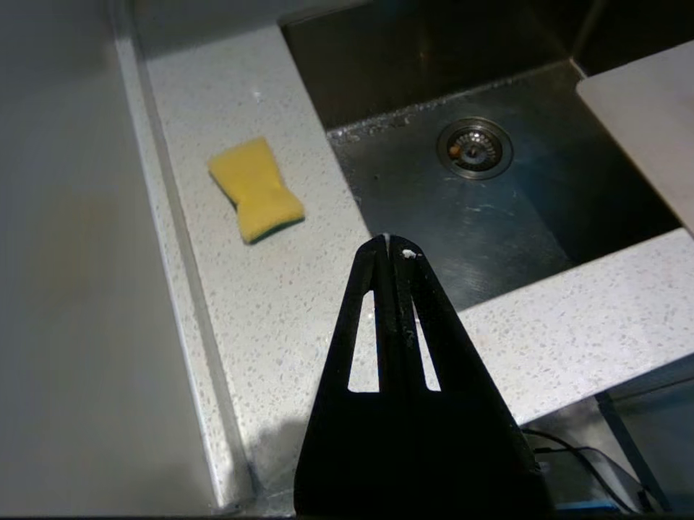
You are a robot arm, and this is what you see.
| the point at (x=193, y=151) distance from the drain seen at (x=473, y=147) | 0.459 m |
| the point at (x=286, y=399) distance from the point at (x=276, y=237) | 0.139 m |
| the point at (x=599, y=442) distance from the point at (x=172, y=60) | 1.264 m |
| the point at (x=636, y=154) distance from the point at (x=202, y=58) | 0.462 m |
